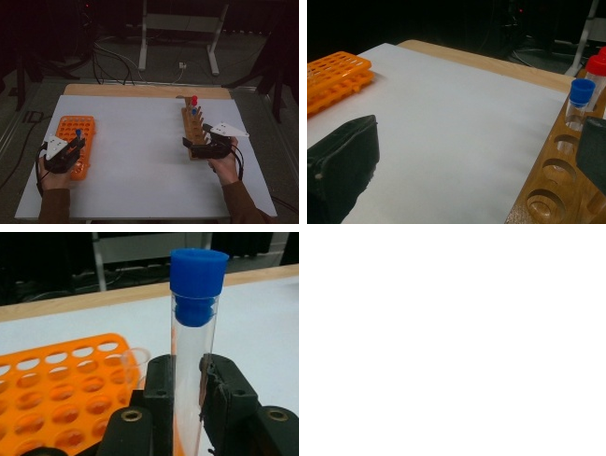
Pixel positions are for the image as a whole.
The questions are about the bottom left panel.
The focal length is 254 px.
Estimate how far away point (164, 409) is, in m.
0.08
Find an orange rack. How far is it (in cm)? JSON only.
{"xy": [35, 397], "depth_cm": 18.4}
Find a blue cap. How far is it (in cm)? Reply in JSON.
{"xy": [199, 275], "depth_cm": 5.7}
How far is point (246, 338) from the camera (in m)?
0.33
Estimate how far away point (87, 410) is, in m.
0.17
